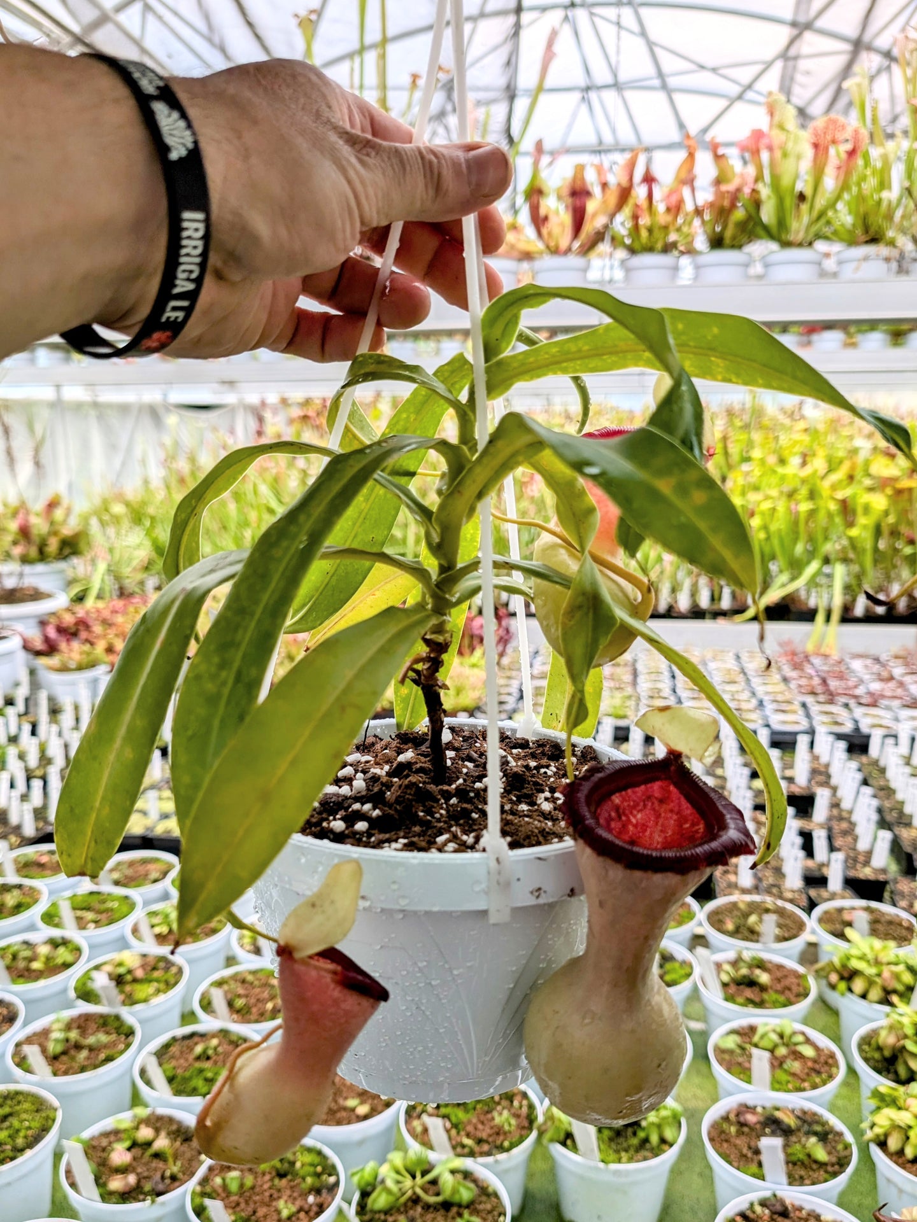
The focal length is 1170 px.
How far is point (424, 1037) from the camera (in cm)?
28.8
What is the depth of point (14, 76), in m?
0.27
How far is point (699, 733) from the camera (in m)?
0.28
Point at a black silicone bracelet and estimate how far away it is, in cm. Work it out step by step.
Location: (181, 219)
Endpoints: (154, 351), (162, 77)
Span in pixels = √((162 − 154)² + (351 − 77)²) = 274 px
Actual span ≈ 6.8 cm
Distance from the camera = focal length × actual span ÷ span in pixels = 1170 × 6.8 ÷ 274 = 29.0 cm
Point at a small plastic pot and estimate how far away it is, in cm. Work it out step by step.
Location: (746, 1183)
Endpoints: (704, 1145), (857, 1156)
Span in pixels = √((857 − 704)² + (1156 − 1145)²) = 153 px
Actual span ≈ 8.5 cm
Distance from the camera = focal length × actual span ÷ span in pixels = 1170 × 8.5 ÷ 153 = 65.0 cm
